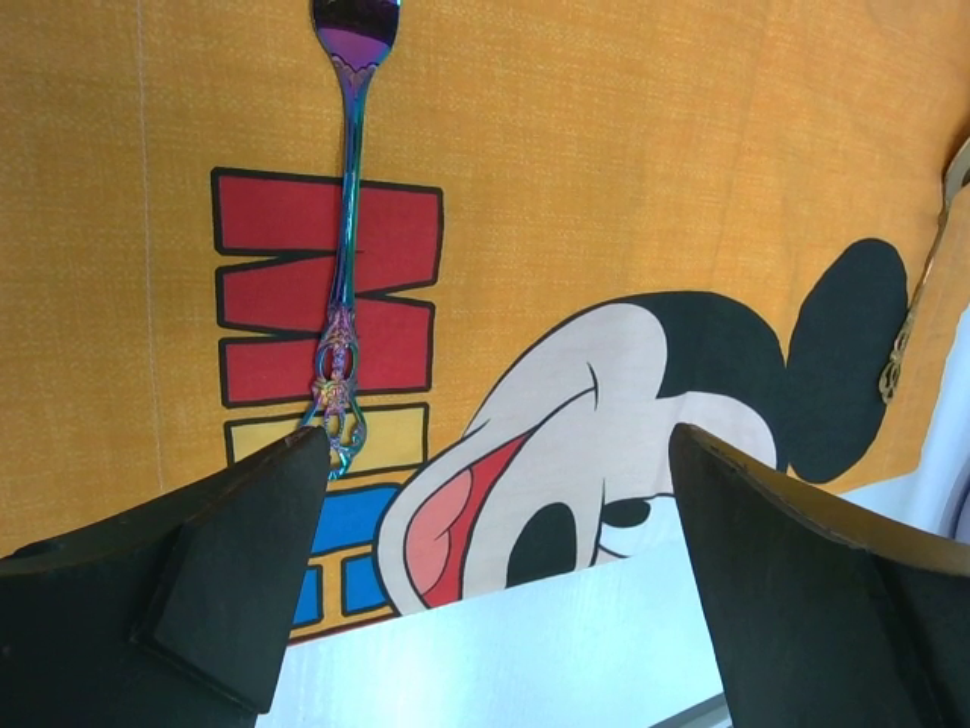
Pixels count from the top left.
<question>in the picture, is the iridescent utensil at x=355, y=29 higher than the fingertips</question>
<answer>Yes.</answer>
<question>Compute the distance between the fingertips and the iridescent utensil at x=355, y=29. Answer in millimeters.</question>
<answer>130 mm.</answer>
